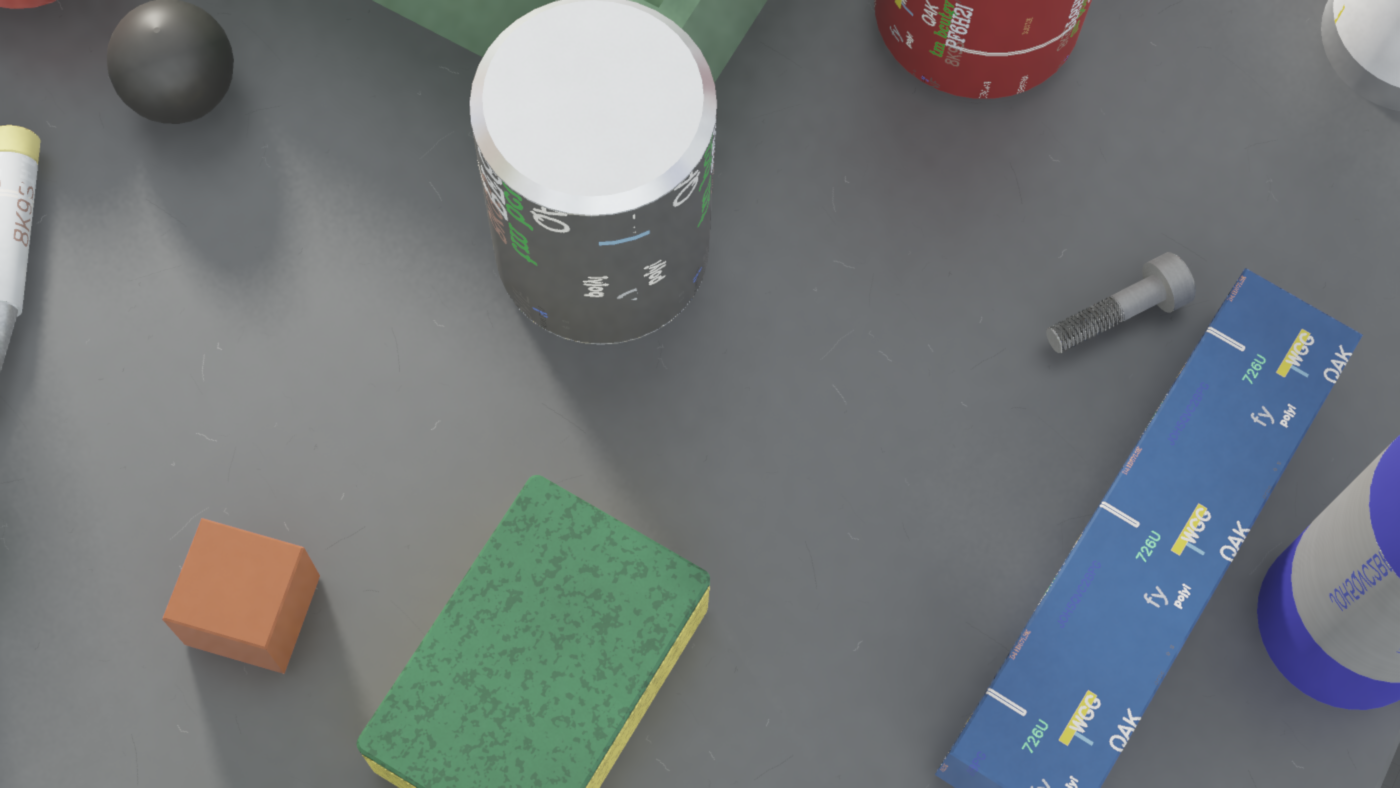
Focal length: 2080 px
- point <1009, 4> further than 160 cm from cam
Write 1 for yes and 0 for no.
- 0
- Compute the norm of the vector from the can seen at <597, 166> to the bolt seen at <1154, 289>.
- approx. 21.0 cm
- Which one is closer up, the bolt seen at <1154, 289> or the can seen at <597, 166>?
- the can
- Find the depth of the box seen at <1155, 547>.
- approx. 65.1 cm
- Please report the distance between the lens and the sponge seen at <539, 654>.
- approx. 63.5 cm
